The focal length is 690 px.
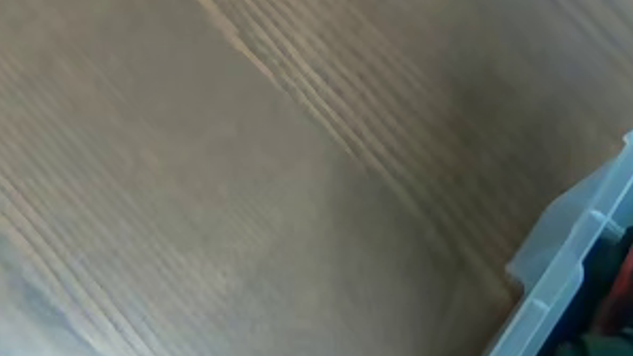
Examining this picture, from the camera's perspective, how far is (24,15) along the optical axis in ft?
1.430

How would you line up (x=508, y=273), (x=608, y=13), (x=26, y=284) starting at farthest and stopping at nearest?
(x=608, y=13), (x=508, y=273), (x=26, y=284)

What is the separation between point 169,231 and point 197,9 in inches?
5.86

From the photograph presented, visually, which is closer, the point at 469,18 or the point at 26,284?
the point at 26,284

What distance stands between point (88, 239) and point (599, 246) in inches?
11.74

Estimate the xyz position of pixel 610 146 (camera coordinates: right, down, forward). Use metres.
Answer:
(0.200, -0.022, 0.475)

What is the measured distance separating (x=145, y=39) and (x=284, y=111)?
10.2 centimetres

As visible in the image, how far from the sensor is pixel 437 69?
470 mm

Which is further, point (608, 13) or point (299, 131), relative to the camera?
point (608, 13)

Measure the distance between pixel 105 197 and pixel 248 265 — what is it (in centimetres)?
9.6

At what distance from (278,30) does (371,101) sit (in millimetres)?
78

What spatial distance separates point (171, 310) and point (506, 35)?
291 mm

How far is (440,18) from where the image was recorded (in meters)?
0.480

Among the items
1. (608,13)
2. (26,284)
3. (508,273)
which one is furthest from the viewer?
(608,13)

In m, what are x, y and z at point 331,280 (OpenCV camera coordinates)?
(0.009, 0.062, 0.425)

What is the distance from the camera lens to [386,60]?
466mm

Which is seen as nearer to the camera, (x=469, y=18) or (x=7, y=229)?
(x=7, y=229)

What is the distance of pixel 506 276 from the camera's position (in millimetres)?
442

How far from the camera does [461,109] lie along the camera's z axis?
0.465 meters

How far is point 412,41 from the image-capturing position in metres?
0.472

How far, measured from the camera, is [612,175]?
32.4cm

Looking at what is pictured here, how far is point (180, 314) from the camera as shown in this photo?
0.407 metres

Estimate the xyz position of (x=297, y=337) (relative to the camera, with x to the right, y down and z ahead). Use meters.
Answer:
(-0.012, 0.094, 0.414)
